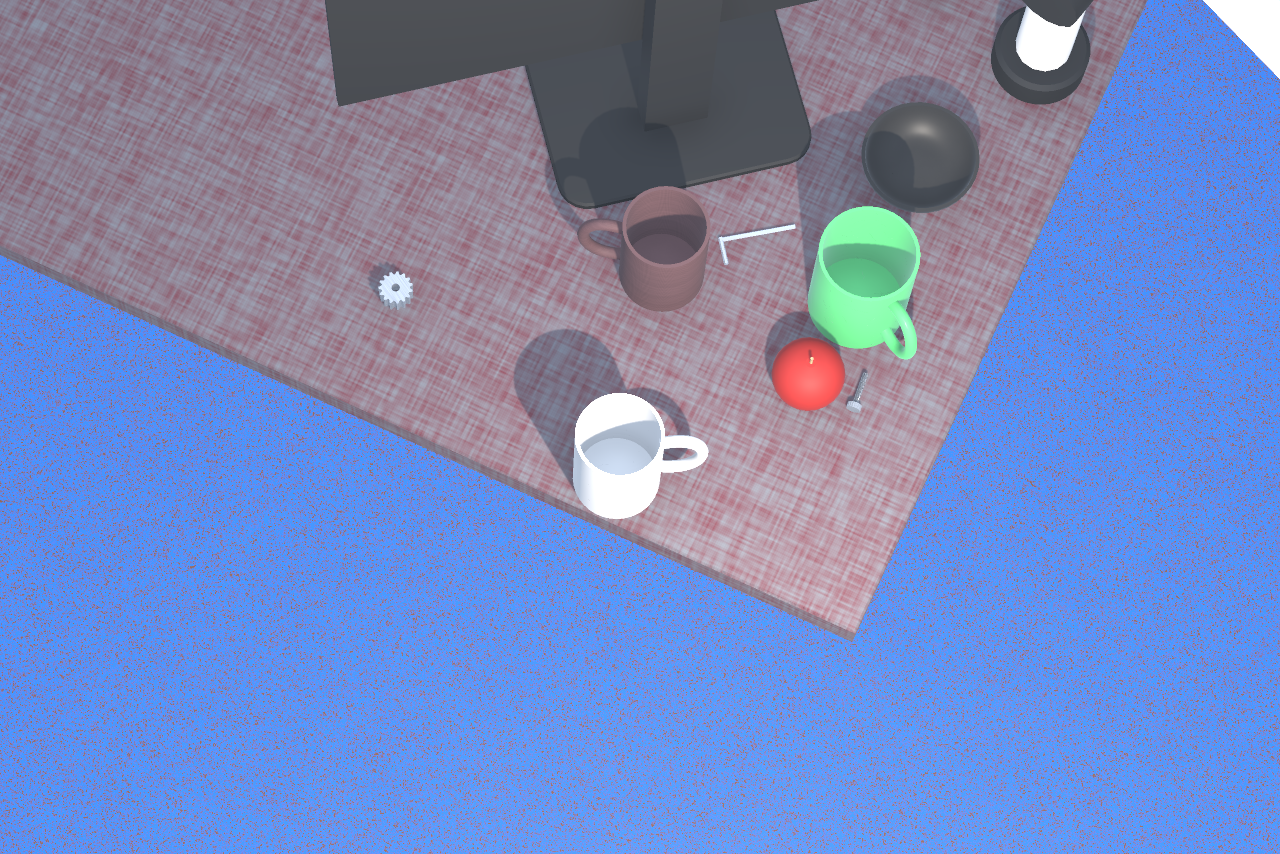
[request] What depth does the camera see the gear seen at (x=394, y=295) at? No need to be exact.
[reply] The photo places the gear seen at (x=394, y=295) at a depth of 9 ft.
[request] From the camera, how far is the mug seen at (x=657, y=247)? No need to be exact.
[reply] The distance between the camera and the mug seen at (x=657, y=247) comes out to 9 ft.
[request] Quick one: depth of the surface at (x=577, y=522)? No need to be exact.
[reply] In this image, the depth of the surface at (x=577, y=522) is roughly 12 ft.
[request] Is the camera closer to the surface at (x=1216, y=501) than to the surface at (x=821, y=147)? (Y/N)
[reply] N
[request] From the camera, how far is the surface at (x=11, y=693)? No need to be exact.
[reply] The camera sees the surface at (x=11, y=693) at a depth of 12 ft.
